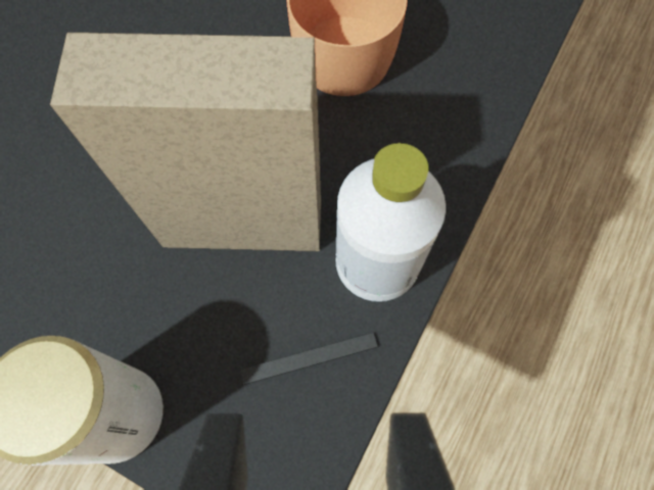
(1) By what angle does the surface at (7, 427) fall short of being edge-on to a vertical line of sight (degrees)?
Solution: roughly 90°
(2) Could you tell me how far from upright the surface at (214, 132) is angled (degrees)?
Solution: roughly 0°
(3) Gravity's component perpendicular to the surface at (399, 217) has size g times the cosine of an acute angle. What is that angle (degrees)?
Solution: roughly 57°
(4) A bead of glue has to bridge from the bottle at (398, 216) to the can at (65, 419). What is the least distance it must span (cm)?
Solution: roughly 15.8 centimeters
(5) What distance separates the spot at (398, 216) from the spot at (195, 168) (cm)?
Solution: roughly 12.0 centimeters
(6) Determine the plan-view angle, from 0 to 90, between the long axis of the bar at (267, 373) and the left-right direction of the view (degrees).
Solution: roughly 16°
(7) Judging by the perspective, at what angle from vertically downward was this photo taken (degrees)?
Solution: roughly 21°
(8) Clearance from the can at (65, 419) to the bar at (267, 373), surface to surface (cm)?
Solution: roughly 5.9 centimeters
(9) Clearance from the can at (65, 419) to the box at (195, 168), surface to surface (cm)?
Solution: roughly 9.7 centimeters
